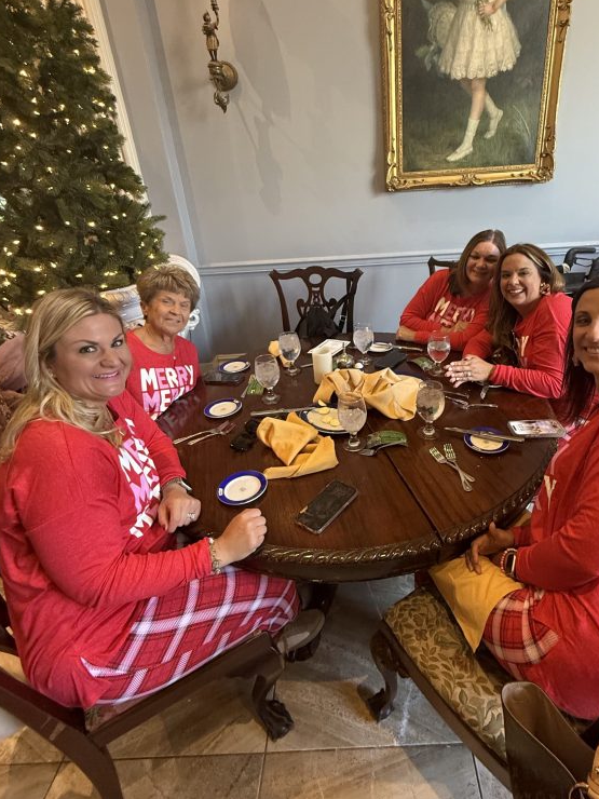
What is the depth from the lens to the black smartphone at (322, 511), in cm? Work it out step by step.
Edge pixels: (304, 530), (349, 485)
Actual size across the view ≈ 16.3 cm
Apparent size = sqrt((349 - 304)^2 + (530 - 485)^2) = 64 px
Focal length ≈ 450 px
Distance from the camera = focal length * actual size / apparent size = 450 * 16.3 / 64 = 114.6 cm
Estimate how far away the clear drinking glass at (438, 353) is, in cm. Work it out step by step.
Edge pixels: (447, 333), (434, 366)
Actual size across the view ≈ 14.2 cm
Apparent size = sqrt((447 - 434)^2 + (366 - 333)^2) = 35 px
Distance from the camera = focal length * actual size / apparent size = 450 * 14.2 / 35 = 182.6 cm
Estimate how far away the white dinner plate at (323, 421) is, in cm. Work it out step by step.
Edge pixels: (301, 413), (345, 435)
Actual size across the view ≈ 16.7 cm
Apparent size = sqrt((345 - 301)^2 + (435 - 413)^2) = 49 px
Distance from the camera = focal length * actual size / apparent size = 450 * 16.7 / 49 = 153.4 cm
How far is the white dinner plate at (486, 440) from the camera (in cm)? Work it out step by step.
Edge pixels: (463, 439), (509, 443)
Actual size across the view ≈ 14.3 cm
Apparent size = sqrt((509 - 463)^2 + (443 - 439)^2) = 46 px
Distance from the camera = focal length * actual size / apparent size = 450 * 14.3 / 46 = 139.9 cm
